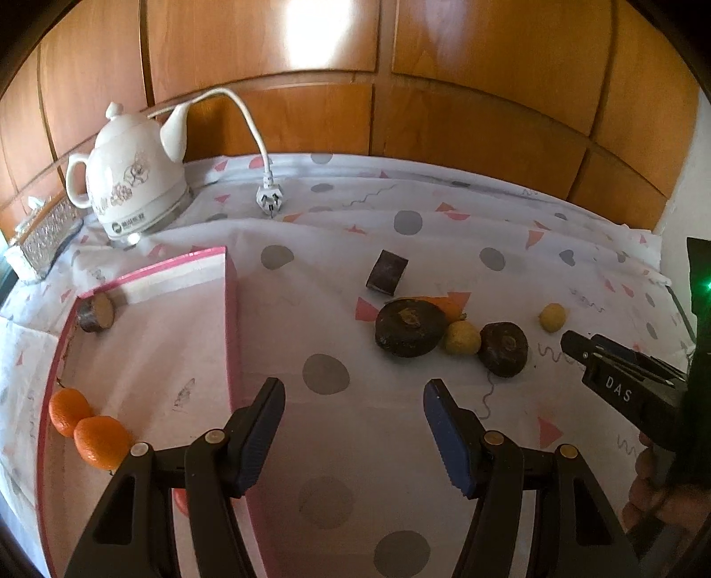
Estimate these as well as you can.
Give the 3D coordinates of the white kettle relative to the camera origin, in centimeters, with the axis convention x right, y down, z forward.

(-25.8, -15.0, 22.3)

